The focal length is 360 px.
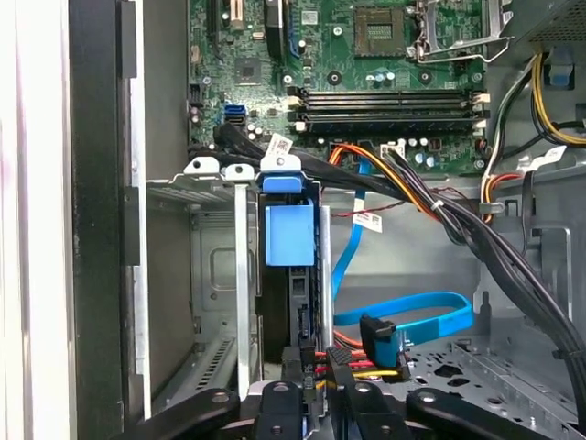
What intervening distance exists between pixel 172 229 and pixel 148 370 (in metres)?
0.13

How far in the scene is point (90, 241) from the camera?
0.459 feet

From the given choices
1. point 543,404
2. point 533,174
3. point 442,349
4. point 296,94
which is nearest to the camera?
point 543,404

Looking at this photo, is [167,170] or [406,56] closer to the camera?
[167,170]

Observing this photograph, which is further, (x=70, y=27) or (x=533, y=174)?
(x=533, y=174)

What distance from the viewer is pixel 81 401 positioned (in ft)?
0.46

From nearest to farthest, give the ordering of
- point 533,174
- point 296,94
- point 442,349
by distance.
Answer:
1. point 533,174
2. point 296,94
3. point 442,349

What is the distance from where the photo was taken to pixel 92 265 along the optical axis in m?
0.14

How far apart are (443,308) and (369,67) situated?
0.702 ft

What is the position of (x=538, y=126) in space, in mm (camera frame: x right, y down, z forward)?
(191, -77, 277)

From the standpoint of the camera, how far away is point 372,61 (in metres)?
0.30

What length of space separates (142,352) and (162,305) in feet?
0.27

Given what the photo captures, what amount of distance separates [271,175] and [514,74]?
0.27m

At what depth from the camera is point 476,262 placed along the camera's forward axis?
0.32m

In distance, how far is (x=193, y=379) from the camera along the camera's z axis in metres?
0.22

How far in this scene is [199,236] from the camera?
0.31 m

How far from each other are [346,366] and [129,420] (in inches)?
3.50

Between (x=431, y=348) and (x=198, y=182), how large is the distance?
0.813 feet

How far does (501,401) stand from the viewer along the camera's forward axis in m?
0.22

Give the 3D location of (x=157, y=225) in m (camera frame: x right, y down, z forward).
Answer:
(-0.084, 0.000, 0.226)

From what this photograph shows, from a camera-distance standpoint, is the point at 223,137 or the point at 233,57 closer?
the point at 223,137

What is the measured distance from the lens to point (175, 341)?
248 millimetres

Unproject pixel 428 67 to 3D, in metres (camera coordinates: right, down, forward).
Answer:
(0.113, -0.131, 0.298)
